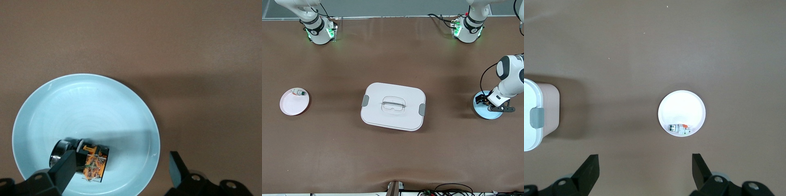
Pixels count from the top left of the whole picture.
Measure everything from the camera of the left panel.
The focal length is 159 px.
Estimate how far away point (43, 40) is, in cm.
19.7
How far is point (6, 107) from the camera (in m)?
0.210
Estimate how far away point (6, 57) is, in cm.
20.0
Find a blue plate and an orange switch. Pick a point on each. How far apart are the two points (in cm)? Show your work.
Blue plate: at (52, 106), depth ~ 20.6 cm
Orange switch: at (84, 161), depth ~ 19.1 cm
Offset in the image plane ~ 8.0 cm
Depth offset = 20.6 - 19.1 = 1.5 cm
Straight-line distance = sqrt(offset in the image plane**2 + depth offset**2) = sqrt(8.0**2 + 1.5**2) = 8.1 cm
